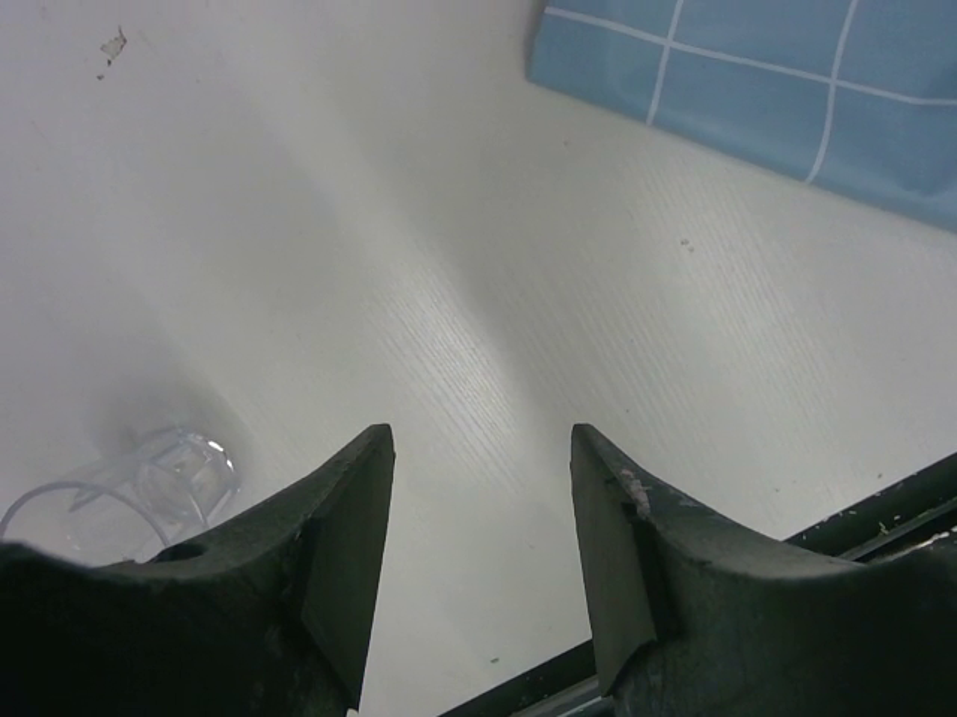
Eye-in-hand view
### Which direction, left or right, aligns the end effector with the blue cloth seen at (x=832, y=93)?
right

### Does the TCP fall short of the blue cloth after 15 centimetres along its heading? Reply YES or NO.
YES

